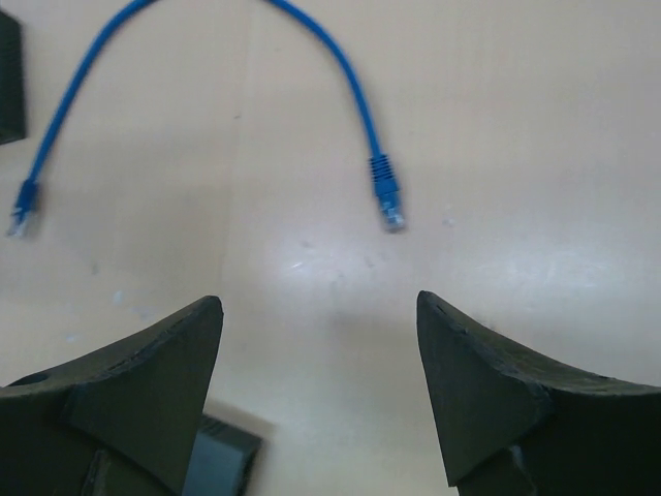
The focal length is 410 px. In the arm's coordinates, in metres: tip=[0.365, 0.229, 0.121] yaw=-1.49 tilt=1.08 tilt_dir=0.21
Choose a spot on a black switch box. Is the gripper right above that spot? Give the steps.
Black switch box: at (12, 93)
Spot straight below the gripper: (363, 312)
Error right in the image ≈ -0.256 m
Error up in the image ≈ 0.166 m
Image right, in the arm's axes = (cos(yaw), sin(yaw)) = (cos(-1.49), sin(-1.49)) = (0.081, -0.997)
Image up, in the arm's axes = (-sin(yaw), cos(yaw)) = (0.997, 0.081)
Move = error right × image right + error up × image up = -0.256 × (0.081, -0.997) + 0.166 × (0.997, 0.081) = (0.145, 0.269) m
New position = tip + move = (0.365, 0.229) + (0.145, 0.269) = (0.510, 0.498) m
Distance to move = √(0.145² + 0.269²) = 0.306 m
Lined up (within 0.02 m)? 0.306 ≥ 0.02, so no
